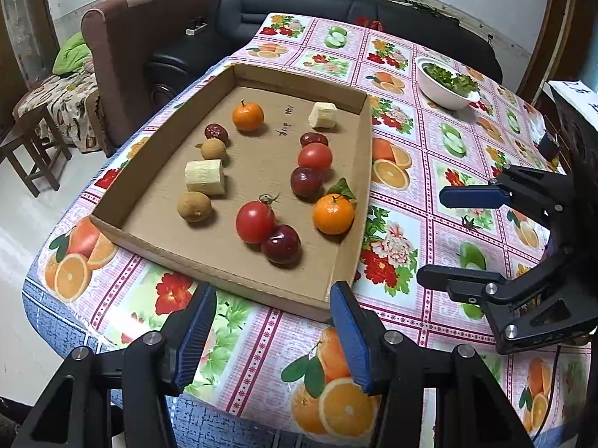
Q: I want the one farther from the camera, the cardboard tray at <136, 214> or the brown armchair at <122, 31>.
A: brown armchair
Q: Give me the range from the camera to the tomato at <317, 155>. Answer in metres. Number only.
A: 0.239
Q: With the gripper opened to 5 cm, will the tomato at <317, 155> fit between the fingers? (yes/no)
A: yes
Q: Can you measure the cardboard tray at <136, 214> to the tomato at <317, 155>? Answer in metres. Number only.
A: 0.181
